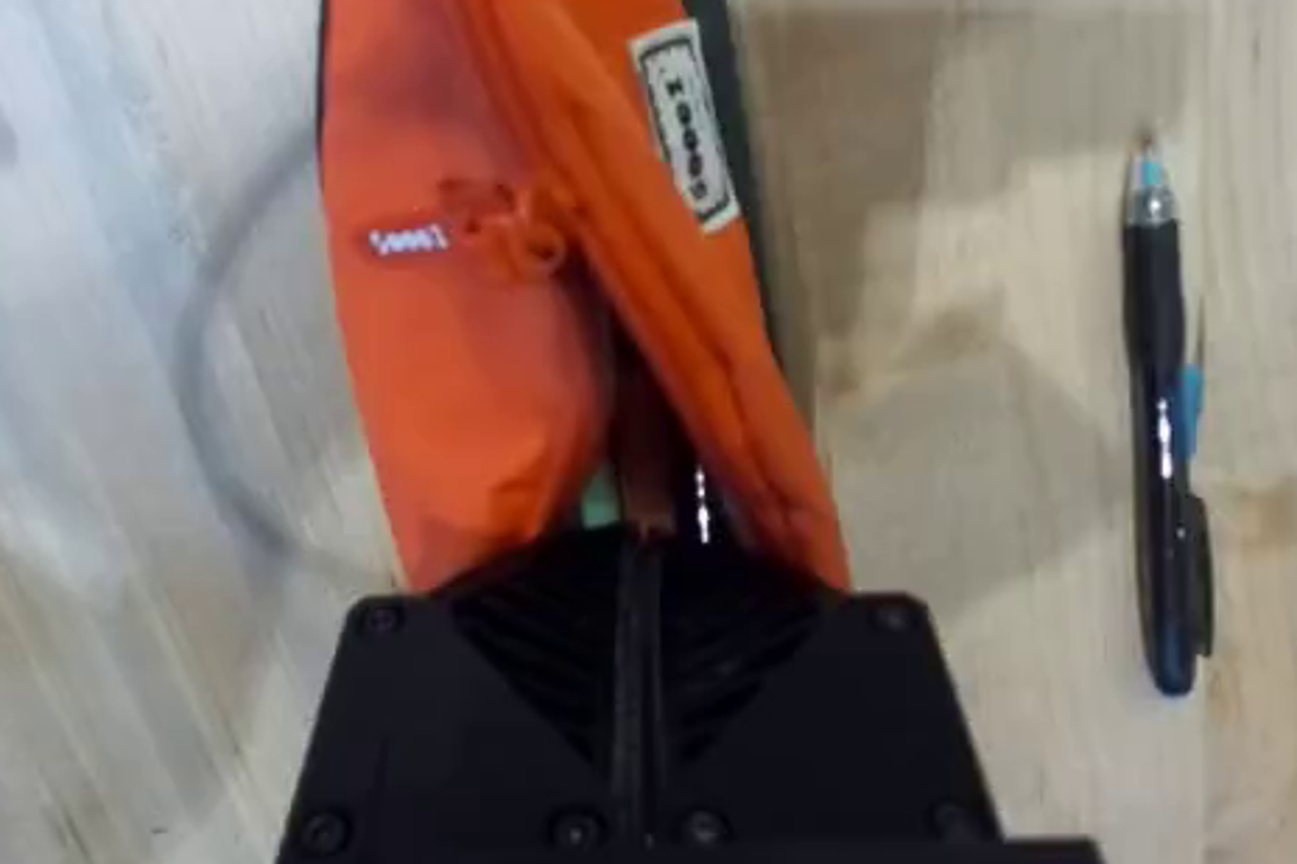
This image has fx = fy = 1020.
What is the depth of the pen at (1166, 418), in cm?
26.3
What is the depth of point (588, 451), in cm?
18.9
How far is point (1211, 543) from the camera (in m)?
0.266
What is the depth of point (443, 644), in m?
0.148
